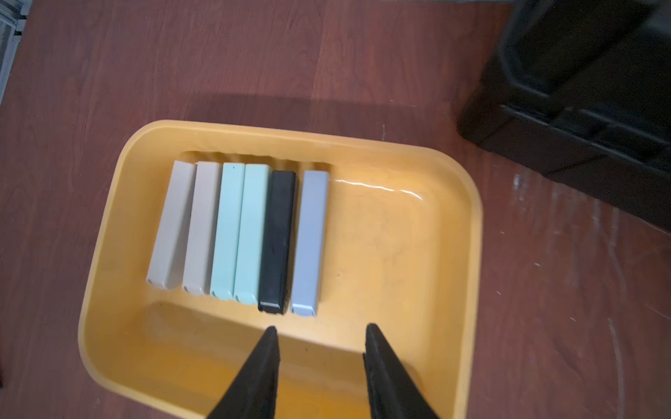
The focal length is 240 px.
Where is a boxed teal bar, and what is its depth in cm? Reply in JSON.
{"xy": [234, 169], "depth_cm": 26.5}
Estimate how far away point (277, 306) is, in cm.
24.1
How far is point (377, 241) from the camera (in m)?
0.268
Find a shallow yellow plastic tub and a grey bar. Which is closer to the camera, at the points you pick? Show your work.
Shallow yellow plastic tub: pixel (166, 345), depth ≈ 28.2 cm
Grey bar: pixel (315, 179), depth ≈ 24.9 cm
Comparison: 24.9 < 28.2
Closer to the camera: grey bar
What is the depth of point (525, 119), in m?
0.169
